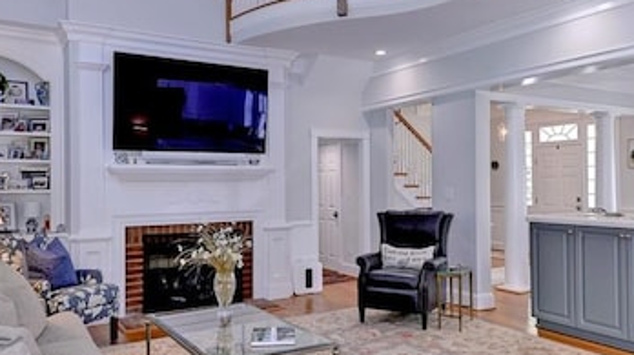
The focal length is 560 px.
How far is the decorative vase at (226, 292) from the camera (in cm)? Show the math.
Endpoints: (225, 270), (225, 310)
True span ≈ 24.6 cm
Span in pixels = 310 - 270 = 40 px
Distance = focal length × true span / span in pixels = 560 × 24.6 / 40 = 344.4 cm
